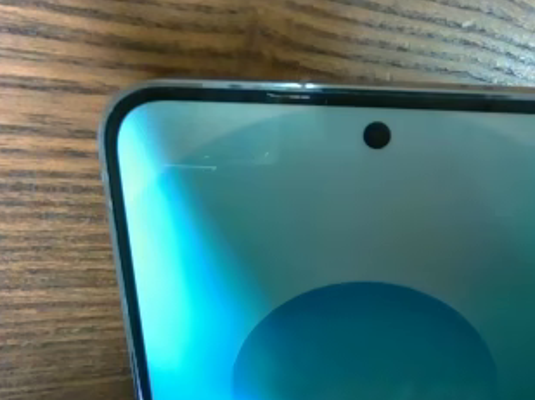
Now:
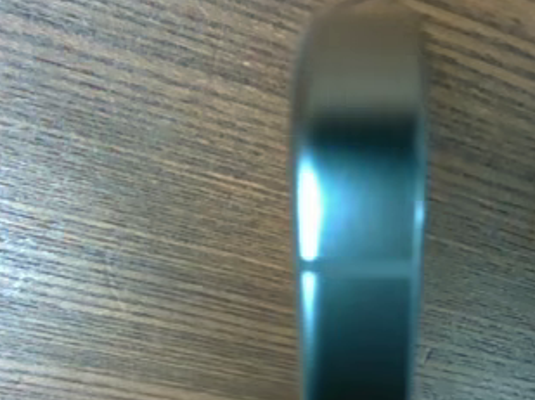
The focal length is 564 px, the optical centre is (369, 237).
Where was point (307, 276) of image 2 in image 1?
moved
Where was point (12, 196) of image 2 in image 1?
out of view
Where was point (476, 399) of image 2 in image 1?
out of view
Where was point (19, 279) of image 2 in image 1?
out of view
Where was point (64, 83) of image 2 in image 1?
out of view
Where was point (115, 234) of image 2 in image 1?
out of view
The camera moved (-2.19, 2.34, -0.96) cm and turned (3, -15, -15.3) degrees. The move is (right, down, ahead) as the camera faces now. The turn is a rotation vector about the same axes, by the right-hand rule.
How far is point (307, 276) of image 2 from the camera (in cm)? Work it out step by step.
Same point in image 1: it moved, so can't triangulate
Estimated depth ≈ 3.8 cm
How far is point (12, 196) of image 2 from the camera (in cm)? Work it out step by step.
Same point in image 1: out of view, so can't triangulate
Estimated depth ≈ 9.9 cm
